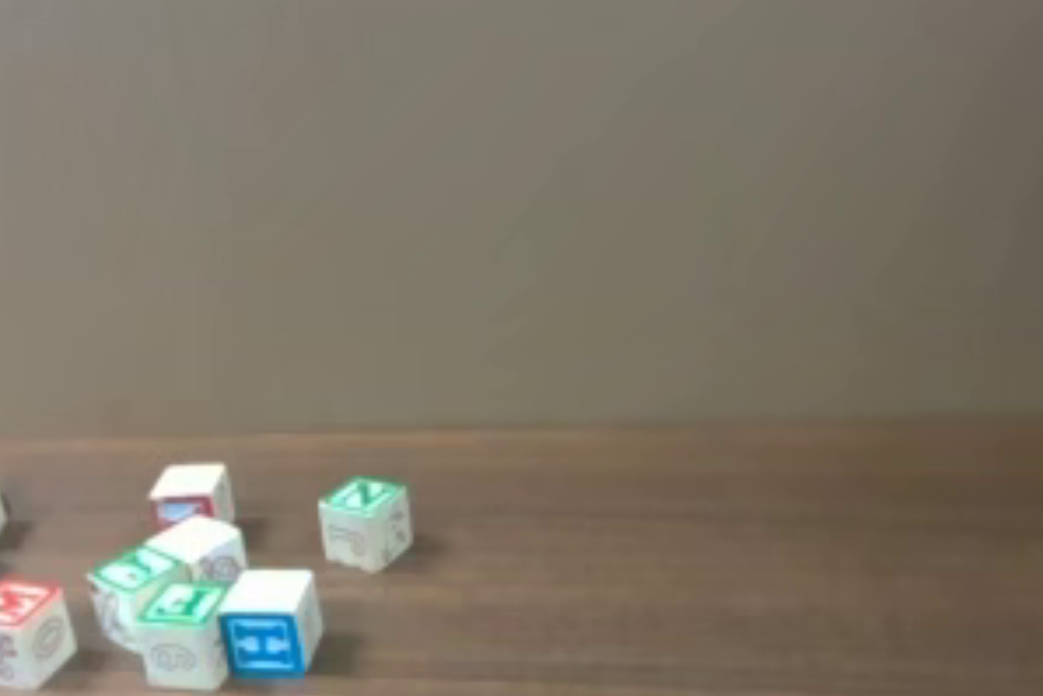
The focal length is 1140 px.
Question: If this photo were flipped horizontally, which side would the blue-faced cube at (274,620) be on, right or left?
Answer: right

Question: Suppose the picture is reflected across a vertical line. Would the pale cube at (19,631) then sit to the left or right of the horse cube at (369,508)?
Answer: right

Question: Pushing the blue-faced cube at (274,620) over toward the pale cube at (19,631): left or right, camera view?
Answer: left

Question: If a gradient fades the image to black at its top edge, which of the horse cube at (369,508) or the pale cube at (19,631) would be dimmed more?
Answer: the horse cube

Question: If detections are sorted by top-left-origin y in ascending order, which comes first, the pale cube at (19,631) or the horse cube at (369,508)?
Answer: the horse cube

